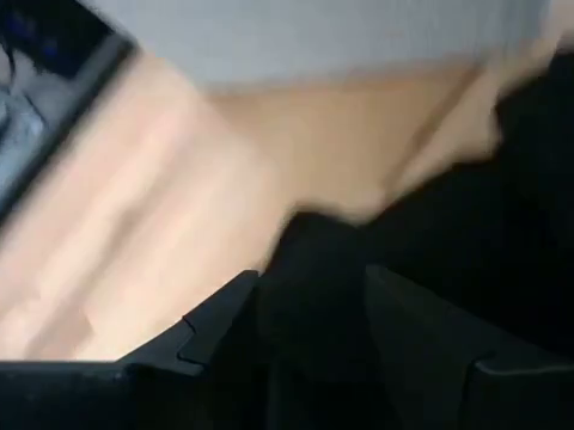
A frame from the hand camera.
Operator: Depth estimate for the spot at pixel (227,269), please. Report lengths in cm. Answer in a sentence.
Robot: Seen from the camera, the spot at pixel (227,269) lies at a depth of 26.2 centimeters.
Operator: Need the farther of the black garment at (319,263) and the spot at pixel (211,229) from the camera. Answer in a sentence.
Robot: Seen from the camera, of the black garment at (319,263) and the spot at pixel (211,229) the further one is the spot at pixel (211,229).
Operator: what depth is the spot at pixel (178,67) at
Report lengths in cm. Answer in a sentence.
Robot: The z-distance from the camera to the spot at pixel (178,67) is 30.1 centimeters.
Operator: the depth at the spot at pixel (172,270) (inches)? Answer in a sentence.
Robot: The spot at pixel (172,270) appears at a camera distance of 11.2 inches.
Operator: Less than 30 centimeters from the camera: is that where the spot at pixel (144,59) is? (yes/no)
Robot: No
